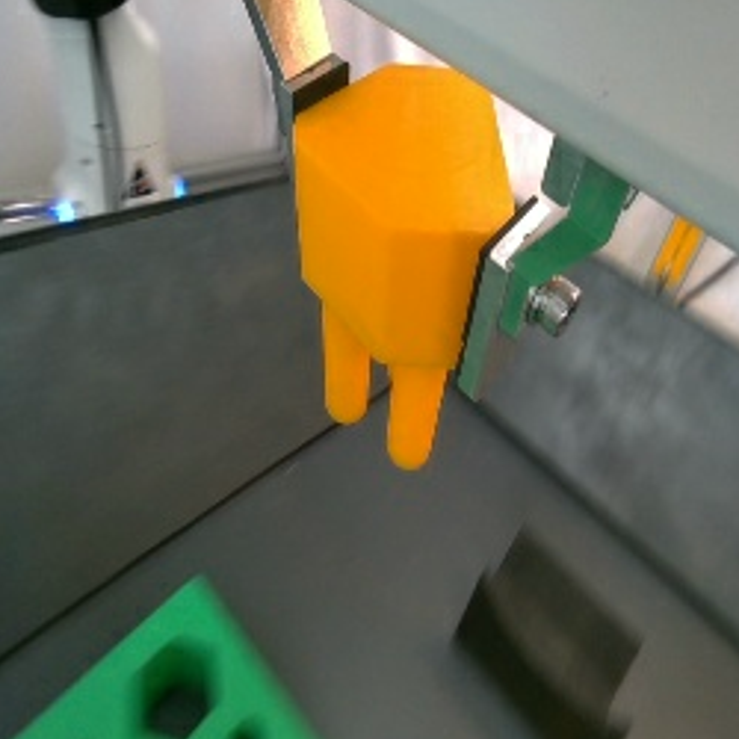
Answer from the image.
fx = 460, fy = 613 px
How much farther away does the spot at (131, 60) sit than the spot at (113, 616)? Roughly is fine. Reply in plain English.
The spot at (131, 60) is more remote from the camera than the spot at (113, 616) by 132 mm.
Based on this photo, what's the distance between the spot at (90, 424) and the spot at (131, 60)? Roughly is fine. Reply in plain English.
The segment joining the spot at (90, 424) and the spot at (131, 60) has a length of 308 mm.
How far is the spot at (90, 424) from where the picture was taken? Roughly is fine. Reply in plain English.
Along the camera's viewing axis, the spot at (90, 424) is 366 mm out.
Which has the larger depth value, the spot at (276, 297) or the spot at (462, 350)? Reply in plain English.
Seen from the camera, of the spot at (276, 297) and the spot at (462, 350) the further one is the spot at (276, 297).
